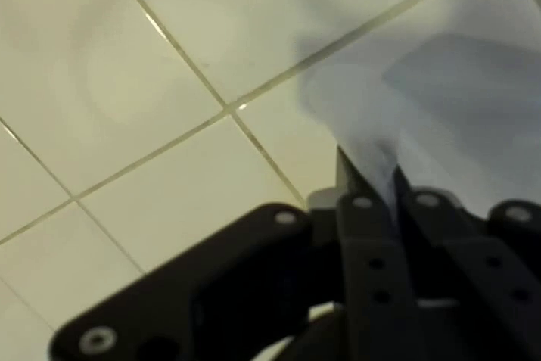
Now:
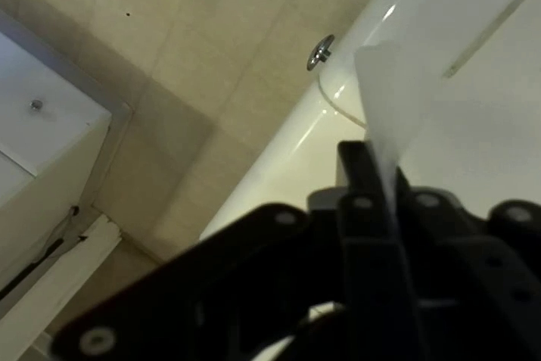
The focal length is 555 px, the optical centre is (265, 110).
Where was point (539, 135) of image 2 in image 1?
[53, 39]
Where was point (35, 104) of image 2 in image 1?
out of view
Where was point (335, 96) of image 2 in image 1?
out of view
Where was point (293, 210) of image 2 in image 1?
on the gripper
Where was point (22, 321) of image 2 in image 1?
out of view
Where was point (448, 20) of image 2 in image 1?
out of view
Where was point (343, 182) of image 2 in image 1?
on the gripper
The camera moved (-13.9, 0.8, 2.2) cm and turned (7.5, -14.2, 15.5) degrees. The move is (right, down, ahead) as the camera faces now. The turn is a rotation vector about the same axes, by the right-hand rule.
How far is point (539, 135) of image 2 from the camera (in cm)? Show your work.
Match in image 1: (53, 39)
Lens distortion: small
Without the rotation = (53, 39) rotated by (-7.5, 14.2, -15.5) degrees = (198, 151)
Shift in x = 198 - 539 = -341 px
Pixels from centre = 198 - 265 = -67 px
Depth = (focal length × move right - pixels from centre × move ahead) / shift = (555 × (-13.9) - (-67) × 2.2) / (-341) = (-7714.5 - (-147.4)) / (-341) = -7567.1 / (-341) = 22.2 cm
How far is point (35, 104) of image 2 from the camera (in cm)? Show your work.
Match in image 1: out of view, so can't triangulate
Depth ≈ 150.0 cm
